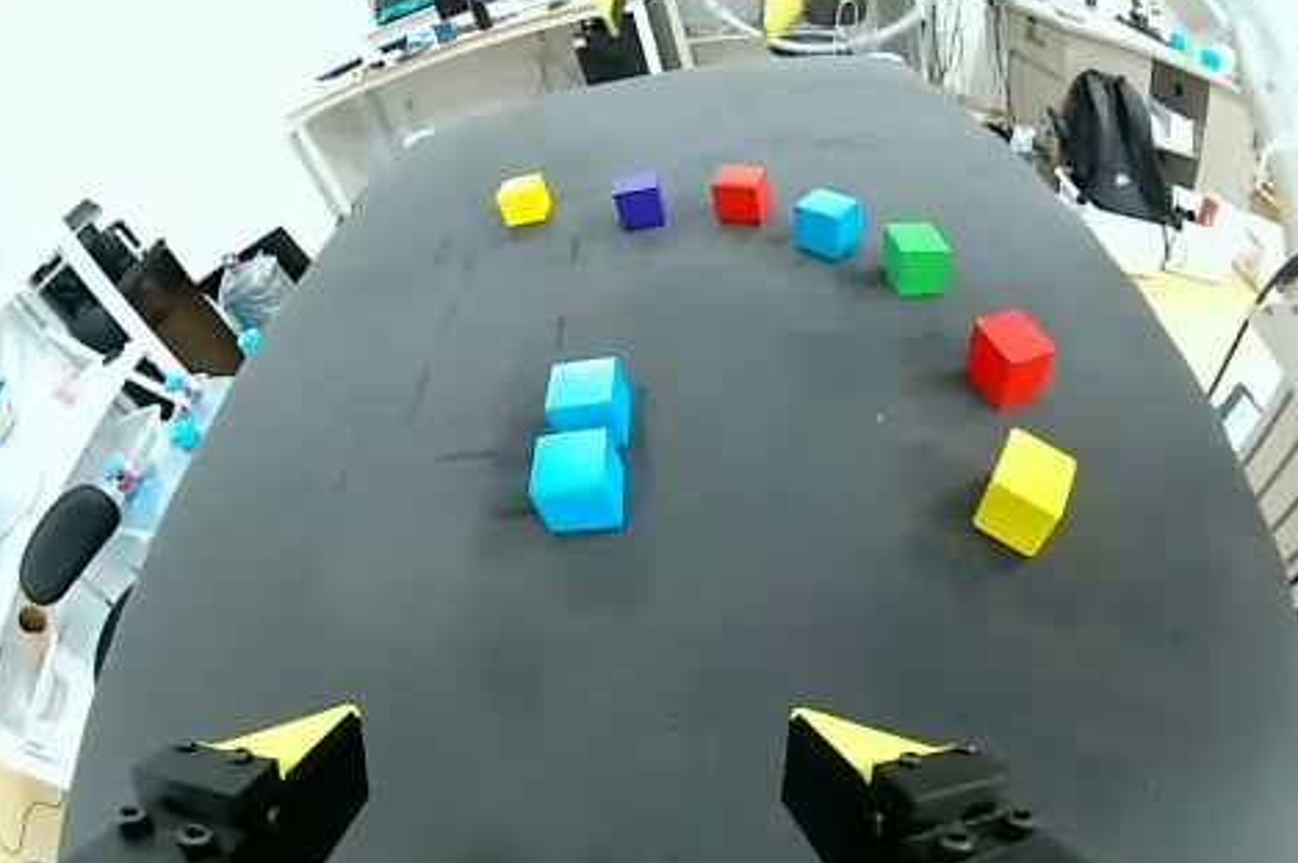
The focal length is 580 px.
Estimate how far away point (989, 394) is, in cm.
21.3
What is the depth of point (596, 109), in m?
0.56
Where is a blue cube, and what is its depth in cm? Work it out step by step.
Location: (579, 471)
Endpoints: (577, 432), (577, 529)
Size in pixels = 529 − 432 = 97 px
Actual size ≈ 3.9 cm
Depth = focal length × actual size / size in pixels = 580 × 3.9 / 97 = 23.3 cm
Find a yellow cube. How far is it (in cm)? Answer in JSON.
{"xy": [1022, 507], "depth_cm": 16.1}
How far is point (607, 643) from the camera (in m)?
0.21
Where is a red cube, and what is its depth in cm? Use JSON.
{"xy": [1008, 352], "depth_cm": 19.0}
